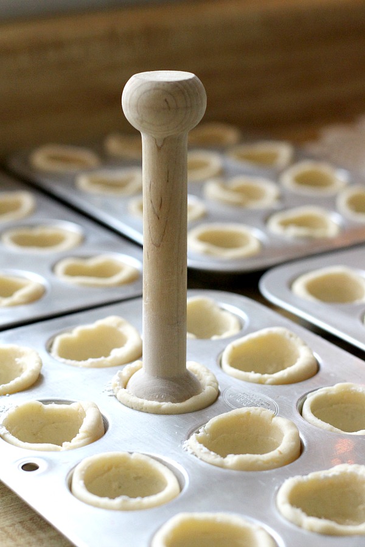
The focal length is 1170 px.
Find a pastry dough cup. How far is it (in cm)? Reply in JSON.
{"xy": [247, 440], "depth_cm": 52.4}
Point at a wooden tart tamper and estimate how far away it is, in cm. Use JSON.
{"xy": [163, 226], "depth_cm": 49.6}
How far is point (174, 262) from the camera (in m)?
0.50
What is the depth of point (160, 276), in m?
0.51
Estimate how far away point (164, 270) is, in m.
0.50
